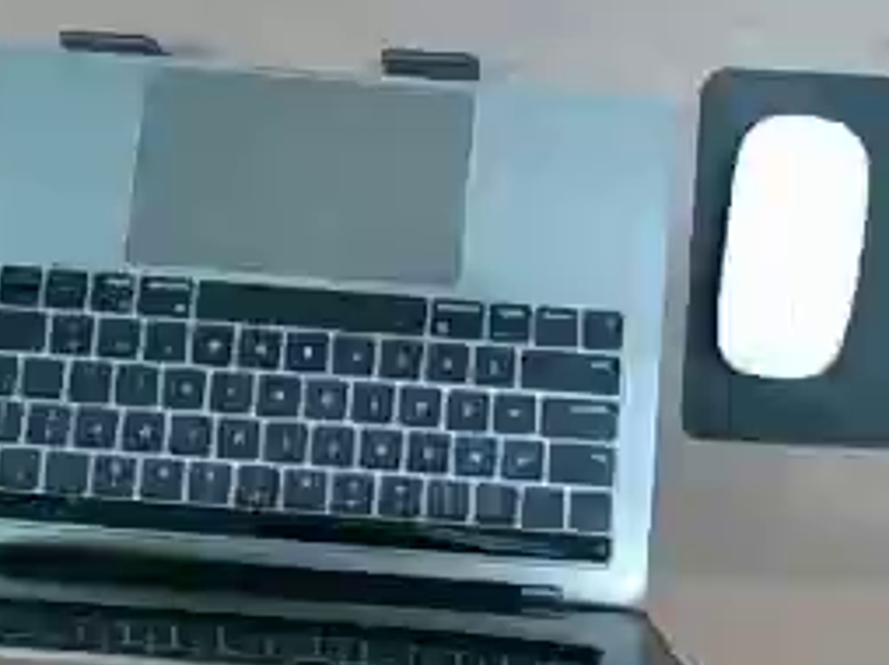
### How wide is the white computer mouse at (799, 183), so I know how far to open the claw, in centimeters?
Around 5.8 centimetres across.

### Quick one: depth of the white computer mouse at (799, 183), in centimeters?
The depth is 57.1 centimetres.

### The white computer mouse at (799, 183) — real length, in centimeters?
I'd say 11.3 centimetres.

